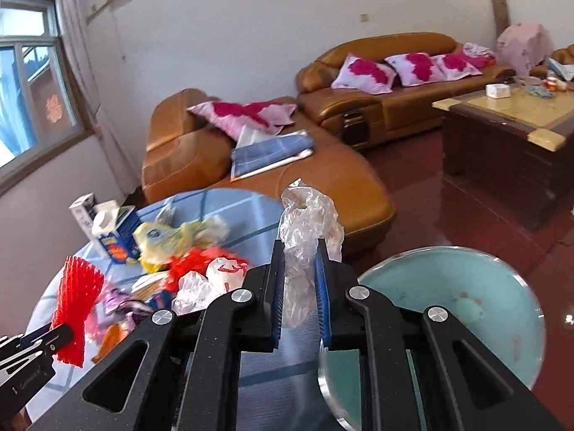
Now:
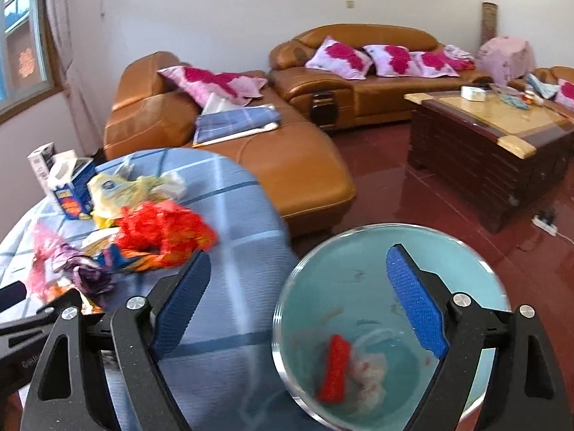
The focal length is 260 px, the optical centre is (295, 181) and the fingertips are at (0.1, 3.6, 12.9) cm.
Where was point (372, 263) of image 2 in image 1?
[411, 287]
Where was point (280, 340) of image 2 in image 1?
[326, 367]
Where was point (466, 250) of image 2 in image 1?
[500, 264]
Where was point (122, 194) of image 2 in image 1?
[168, 241]
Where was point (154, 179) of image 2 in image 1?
[198, 224]
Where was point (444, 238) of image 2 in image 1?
[479, 257]
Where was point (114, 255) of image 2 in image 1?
[165, 300]
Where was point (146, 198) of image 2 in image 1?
[191, 243]
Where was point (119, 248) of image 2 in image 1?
[170, 293]
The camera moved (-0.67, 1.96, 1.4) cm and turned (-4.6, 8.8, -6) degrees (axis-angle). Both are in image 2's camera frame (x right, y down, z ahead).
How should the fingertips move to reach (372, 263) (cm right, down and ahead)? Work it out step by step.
Same point in image 1: (411, 287)
Lens distortion: too large to triangulate
Depth by eye ≈ 29.3 cm
Right of the camera ≈ 9.3 cm
Down from the camera ≈ 9.9 cm
Offset = (right, down, depth) − fingertips = (9.3, 9.9, 29.3) − (0.1, 3.6, 12.9) = (9.2, 6.3, 16.4) cm
Between the fingers? no
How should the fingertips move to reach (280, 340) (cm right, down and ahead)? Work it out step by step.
Same point in image 1: (326, 367)
Lens distortion: too large to triangulate
Depth by eye ≈ 17.4 cm
Right of the camera ≈ -1.1 cm
Down from the camera ≈ 12.3 cm
Offset = (right, down, depth) − fingertips = (-1.1, 12.3, 17.4) − (0.1, 3.6, 12.9) = (-1.2, 8.7, 4.5) cm
Between the fingers? no
